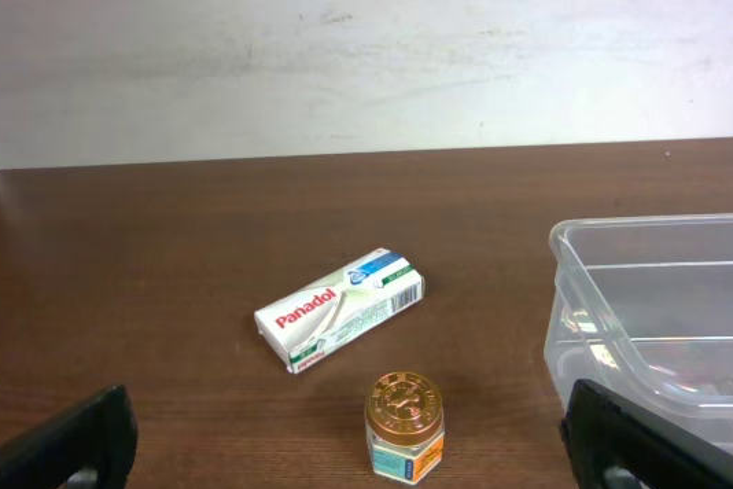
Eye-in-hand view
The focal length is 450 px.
Relative to the jaws, the side-to-side position of the jar is 2.5 centimetres to the right.
The axial distance from the jaws to the jar is 9.5 centimetres.
